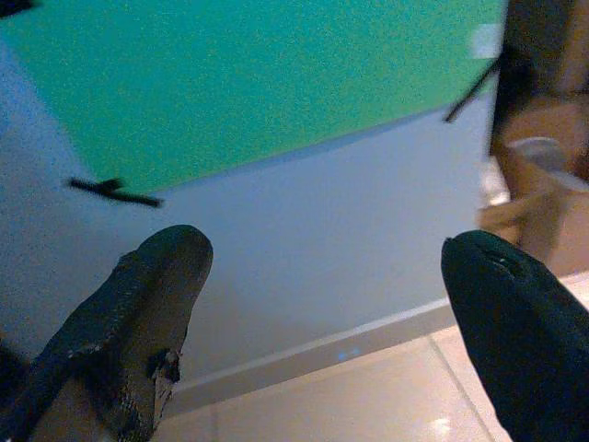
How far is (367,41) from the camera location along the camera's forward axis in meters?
0.461

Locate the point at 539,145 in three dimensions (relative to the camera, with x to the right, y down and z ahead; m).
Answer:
(0.614, -0.191, 0.950)

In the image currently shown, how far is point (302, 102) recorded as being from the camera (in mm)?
487

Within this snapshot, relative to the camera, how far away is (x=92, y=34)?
0.391 m

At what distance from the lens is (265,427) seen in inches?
31.99

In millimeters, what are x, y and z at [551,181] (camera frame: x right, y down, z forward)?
(556, -84, 819)

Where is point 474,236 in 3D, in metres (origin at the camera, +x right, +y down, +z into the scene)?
(0.044, 0.004, 0.094)

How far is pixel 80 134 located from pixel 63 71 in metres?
0.072

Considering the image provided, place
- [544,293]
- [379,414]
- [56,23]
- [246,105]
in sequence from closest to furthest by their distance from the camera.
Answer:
[544,293] < [56,23] < [246,105] < [379,414]

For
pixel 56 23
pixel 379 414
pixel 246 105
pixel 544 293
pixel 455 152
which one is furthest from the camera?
pixel 379 414

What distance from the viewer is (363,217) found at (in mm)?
638

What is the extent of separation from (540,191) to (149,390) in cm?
97.1

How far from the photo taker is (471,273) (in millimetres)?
85

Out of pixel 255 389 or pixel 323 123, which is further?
pixel 255 389

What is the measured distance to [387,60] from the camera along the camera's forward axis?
480mm

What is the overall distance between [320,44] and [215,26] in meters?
0.124

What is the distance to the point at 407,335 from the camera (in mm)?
865

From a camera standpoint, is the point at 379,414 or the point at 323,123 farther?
the point at 379,414

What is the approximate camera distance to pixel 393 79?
19.61 inches

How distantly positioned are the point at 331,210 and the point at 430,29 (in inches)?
11.28

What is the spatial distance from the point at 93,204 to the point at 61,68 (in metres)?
0.176

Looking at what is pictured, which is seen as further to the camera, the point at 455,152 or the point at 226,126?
the point at 455,152

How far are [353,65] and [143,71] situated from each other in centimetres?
25.2
